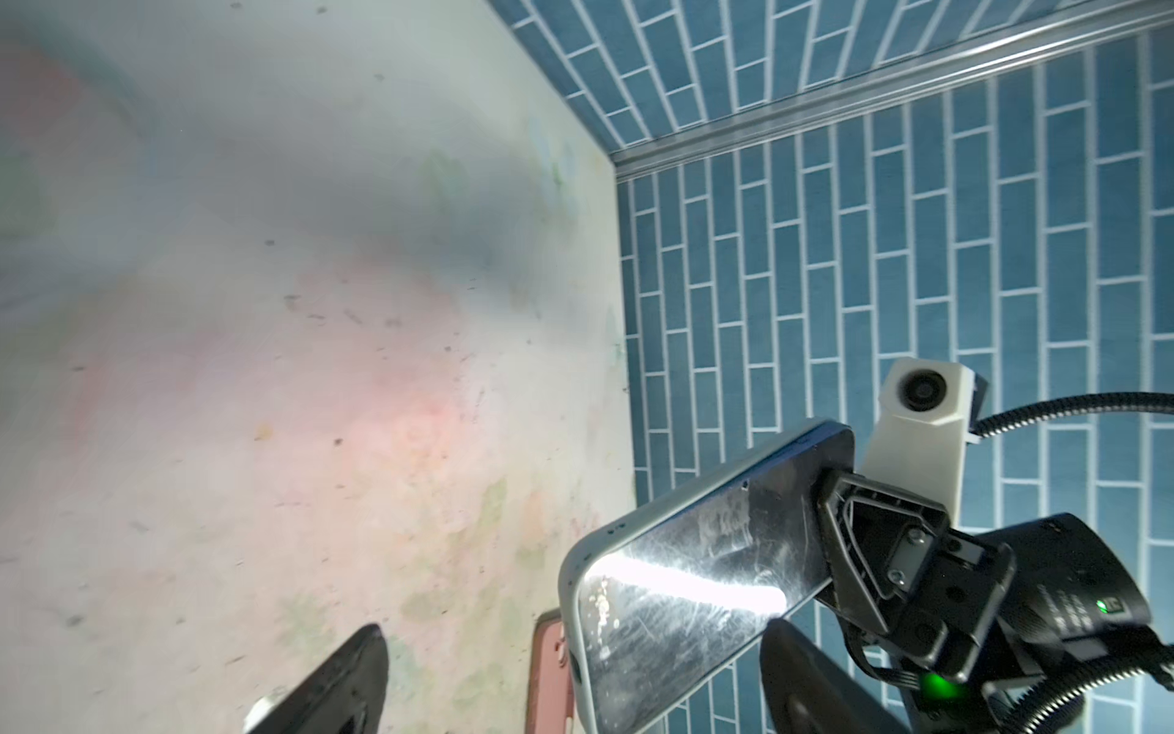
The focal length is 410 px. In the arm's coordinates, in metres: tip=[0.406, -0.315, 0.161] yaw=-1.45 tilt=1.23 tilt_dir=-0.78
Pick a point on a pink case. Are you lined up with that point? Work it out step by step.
Pink case: pixel (549, 673)
Spot straight below the gripper: (206, 579)
Gap right in the image ≈ 0.266 m
Gap up in the image ≈ -0.131 m
Image right, in the arm's axes = (cos(yaw), sin(yaw)) = (cos(-1.45), sin(-1.45)) = (0.121, -0.993)
Image up, in the arm's axes = (-sin(yaw), cos(yaw)) = (0.993, 0.121)
Move = gap right × image right + gap up × image up = 0.266 × (0.121, -0.993) + (-0.131) × (0.993, 0.121) = (-0.098, -0.280) m
Target = tip + move = (0.406, -0.315) + (-0.098, -0.280) = (0.308, -0.595) m
Length of the move = √((-0.098)² + (-0.280)²) = 0.297 m
Lined up (within 0.02 m)? 0.297 ≥ 0.02, so no
